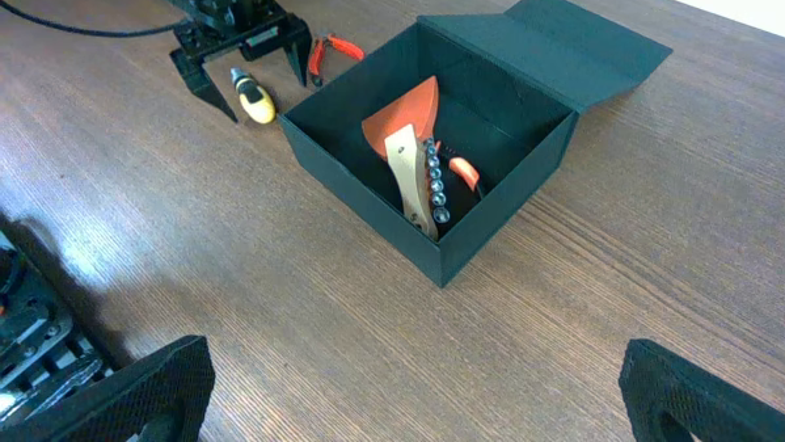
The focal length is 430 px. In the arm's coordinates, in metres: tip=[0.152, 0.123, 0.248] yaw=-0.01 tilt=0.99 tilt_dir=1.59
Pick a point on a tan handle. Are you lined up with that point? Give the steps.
Tan handle: at (406, 155)
Spot straight below the gripper: (430, 436)
Gap right in the picture: about -0.020 m
Gap up in the picture: about 0.235 m
Picture right, in the arm's axes = (cos(yaw), sin(yaw)) = (cos(-0.01), sin(-0.01)) = (1.000, -0.010)
Picture up, in the arm's axes = (-sin(yaw), cos(yaw)) = (0.010, 1.000)
Move = gap right * picture right + gap up * picture up = -0.020 * (1.000, -0.010) + 0.235 * (0.010, 1.000) = (-0.018, 0.235) m
Target = tip + move = (0.152, 0.123) + (-0.018, 0.235) = (0.134, 0.358) m
Distance to move = sqrt((-0.018)^2 + 0.235^2) = 0.236 m
Lined up (within 0.02 m)? 0.236 >= 0.02, so no
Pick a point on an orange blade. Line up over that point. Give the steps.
Orange blade: at (412, 109)
Spot straight below the gripper: (430, 436)
Gap right in the picture: about -0.016 m
Gap up in the picture: about 0.292 m
Picture right, in the arm's axes = (cos(yaw), sin(yaw)) = (cos(-0.01), sin(-0.01)) = (1.000, -0.010)
Picture up, in the arm's axes = (-sin(yaw), cos(yaw)) = (0.010, 1.000)
Move = gap right * picture right + gap up * picture up = -0.016 * (1.000, -0.010) + 0.292 * (0.010, 1.000) = (-0.013, 0.292) m
Target = tip + move = (0.152, 0.123) + (-0.013, 0.292) = (0.139, 0.415) m
Distance to move = sqrt((-0.013)^2 + 0.292^2) = 0.292 m
Lined up already (within 0.02 m)? 0.292 >= 0.02, so no
